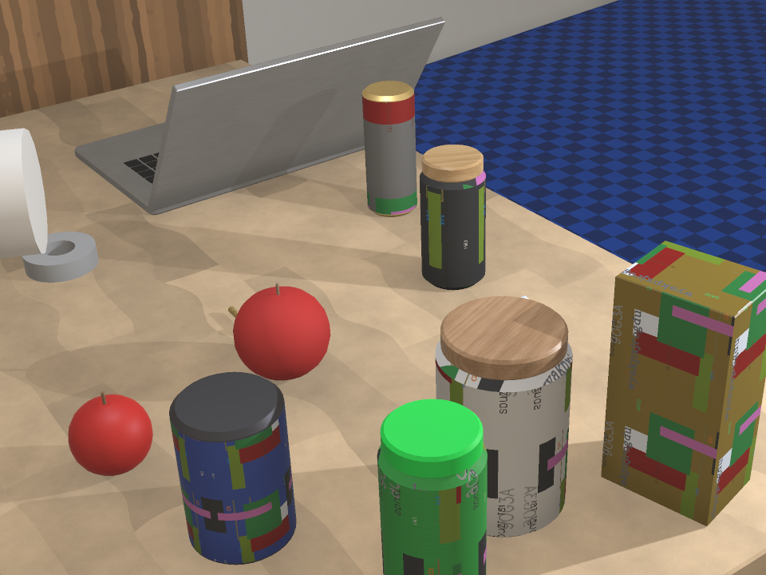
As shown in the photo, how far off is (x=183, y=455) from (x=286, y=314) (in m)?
0.208

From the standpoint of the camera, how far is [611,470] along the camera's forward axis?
812 millimetres

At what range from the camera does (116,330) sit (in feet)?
3.363

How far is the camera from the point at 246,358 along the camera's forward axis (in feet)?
3.013

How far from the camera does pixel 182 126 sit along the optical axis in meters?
1.115

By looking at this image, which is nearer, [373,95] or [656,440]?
[656,440]

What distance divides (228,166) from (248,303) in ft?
1.111

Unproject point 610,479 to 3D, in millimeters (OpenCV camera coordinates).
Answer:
(163, 137, 817)

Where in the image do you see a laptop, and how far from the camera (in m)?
(258,120), 1.183 m

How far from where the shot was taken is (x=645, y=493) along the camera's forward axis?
799 mm

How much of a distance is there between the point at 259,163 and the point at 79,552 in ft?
1.903

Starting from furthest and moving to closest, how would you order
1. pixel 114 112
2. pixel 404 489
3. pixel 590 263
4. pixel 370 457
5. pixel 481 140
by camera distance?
pixel 481 140, pixel 114 112, pixel 590 263, pixel 370 457, pixel 404 489

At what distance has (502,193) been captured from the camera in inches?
128.96

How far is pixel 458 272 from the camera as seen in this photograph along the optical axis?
1048 millimetres

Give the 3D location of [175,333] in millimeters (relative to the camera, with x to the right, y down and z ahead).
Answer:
(-185, 41, 1016)

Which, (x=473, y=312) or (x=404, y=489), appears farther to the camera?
(x=473, y=312)

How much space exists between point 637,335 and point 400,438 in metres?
0.198

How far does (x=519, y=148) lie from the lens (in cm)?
355.1
